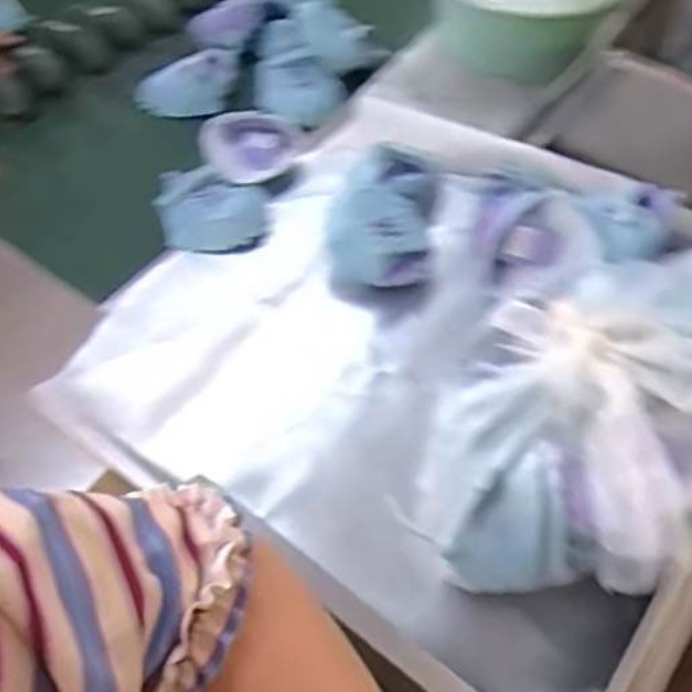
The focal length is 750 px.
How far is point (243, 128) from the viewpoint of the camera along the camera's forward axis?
108.2 centimetres

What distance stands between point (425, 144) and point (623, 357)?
52.9cm

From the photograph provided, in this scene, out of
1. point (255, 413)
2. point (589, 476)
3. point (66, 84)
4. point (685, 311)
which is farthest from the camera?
point (66, 84)

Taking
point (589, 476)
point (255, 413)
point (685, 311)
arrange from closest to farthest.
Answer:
point (589, 476), point (685, 311), point (255, 413)

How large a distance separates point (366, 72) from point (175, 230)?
1.519 feet

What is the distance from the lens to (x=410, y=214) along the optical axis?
945 millimetres

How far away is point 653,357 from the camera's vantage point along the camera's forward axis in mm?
613

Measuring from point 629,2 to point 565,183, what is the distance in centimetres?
51.5

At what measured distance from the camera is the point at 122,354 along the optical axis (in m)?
0.851

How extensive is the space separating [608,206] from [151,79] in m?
0.709

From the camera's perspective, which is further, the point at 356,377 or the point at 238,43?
the point at 238,43

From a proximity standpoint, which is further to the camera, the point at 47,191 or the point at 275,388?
the point at 47,191

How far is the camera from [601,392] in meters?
0.601

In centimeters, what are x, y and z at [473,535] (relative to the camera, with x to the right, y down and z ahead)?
(10.6, 15.7, 62.1)

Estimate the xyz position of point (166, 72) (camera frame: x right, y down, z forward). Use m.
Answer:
(-0.278, -0.422, 1.159)

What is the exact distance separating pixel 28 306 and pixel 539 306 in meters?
0.691

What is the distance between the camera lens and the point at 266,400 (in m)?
0.842

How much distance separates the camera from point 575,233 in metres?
0.871

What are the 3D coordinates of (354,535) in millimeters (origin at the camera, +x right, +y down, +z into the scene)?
(9, 179, 707)

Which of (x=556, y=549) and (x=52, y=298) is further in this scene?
(x=52, y=298)

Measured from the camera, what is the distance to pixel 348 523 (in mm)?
720

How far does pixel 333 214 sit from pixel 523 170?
249 millimetres

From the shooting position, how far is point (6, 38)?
1220mm
